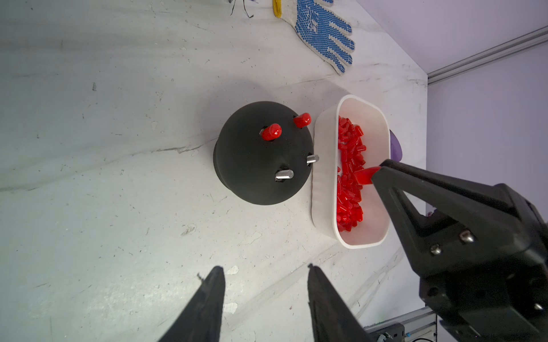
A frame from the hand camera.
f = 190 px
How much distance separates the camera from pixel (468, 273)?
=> Estimated at 5.0 in.
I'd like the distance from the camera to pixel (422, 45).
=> Around 23.4 in.
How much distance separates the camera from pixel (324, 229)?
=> Approximately 12.9 in.
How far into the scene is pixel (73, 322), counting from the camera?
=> Approximately 7.4 in.
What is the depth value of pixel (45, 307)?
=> Around 7.1 in.
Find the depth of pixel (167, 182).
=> I'd say 9.4 in.
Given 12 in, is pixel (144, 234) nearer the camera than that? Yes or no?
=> yes
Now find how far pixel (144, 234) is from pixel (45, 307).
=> The distance is about 3.7 in.
